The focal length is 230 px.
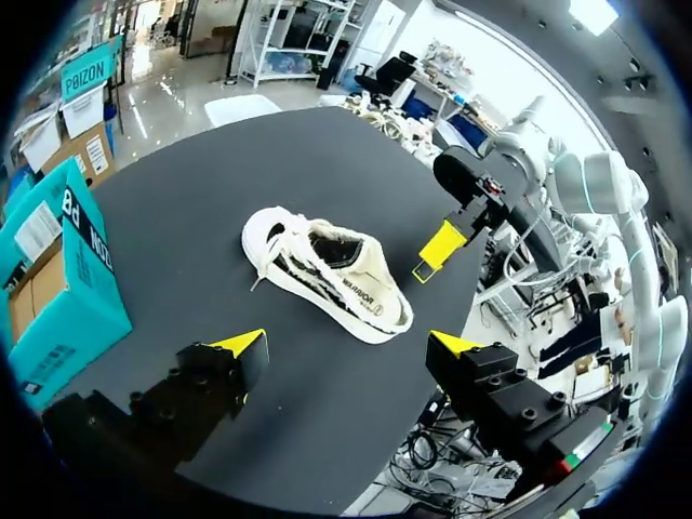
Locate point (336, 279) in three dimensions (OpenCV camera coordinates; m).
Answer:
(-0.011, 0.025, 0.228)

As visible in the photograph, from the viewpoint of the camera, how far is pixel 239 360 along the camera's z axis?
0.074 m

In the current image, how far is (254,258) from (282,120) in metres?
0.445

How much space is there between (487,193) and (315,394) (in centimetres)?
30.1

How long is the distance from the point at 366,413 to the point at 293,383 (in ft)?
0.344

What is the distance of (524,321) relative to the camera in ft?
5.871

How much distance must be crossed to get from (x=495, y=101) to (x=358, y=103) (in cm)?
342.0

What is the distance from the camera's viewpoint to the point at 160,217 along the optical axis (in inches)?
10.60

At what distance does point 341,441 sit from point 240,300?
226 millimetres

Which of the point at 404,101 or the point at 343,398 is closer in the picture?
the point at 343,398

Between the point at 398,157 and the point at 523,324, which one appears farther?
the point at 523,324

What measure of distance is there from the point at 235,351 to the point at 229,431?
21.6cm

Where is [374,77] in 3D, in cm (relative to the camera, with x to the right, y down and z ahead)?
(41.9, -281.7, 281.4)

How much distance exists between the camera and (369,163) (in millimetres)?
542

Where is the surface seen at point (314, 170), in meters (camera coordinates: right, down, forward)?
(-0.071, -0.176, 0.451)

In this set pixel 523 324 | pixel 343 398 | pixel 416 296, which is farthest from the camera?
pixel 523 324

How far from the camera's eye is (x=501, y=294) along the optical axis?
1469 mm

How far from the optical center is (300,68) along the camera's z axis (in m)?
2.381

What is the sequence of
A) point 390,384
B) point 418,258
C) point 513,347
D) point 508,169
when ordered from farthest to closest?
1. point 513,347
2. point 418,258
3. point 390,384
4. point 508,169

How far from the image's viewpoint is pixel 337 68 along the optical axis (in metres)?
2.694

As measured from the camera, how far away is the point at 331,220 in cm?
39.5

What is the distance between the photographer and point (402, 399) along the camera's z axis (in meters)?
0.275

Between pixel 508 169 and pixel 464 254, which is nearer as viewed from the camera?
pixel 508 169
